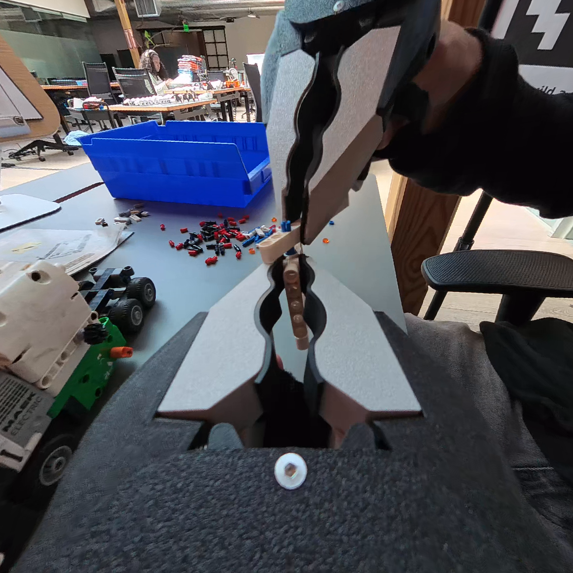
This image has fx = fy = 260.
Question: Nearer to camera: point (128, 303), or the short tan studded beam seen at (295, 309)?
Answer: the short tan studded beam seen at (295, 309)

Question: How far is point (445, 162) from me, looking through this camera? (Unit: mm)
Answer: 221 millimeters

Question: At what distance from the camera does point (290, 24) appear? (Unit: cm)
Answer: 14.7 centimeters

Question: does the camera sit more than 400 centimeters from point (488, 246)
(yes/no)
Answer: no

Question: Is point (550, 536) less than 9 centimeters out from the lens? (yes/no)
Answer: no

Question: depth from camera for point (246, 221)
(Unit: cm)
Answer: 41.8 centimeters

